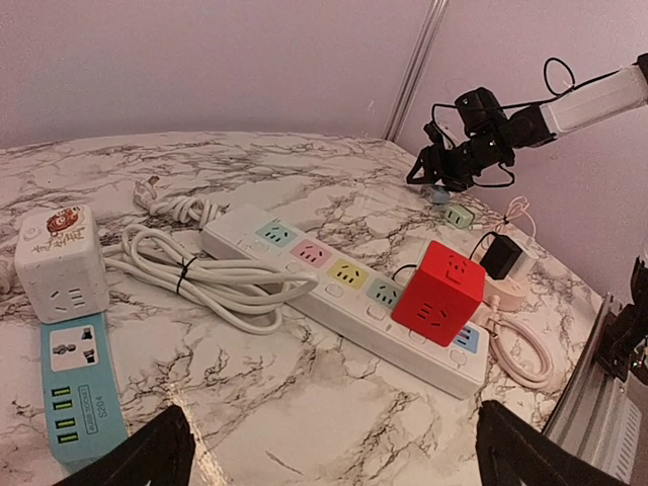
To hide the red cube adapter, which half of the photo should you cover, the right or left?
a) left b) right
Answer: b)
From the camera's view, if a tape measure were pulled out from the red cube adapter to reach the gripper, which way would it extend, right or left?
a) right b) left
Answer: b)
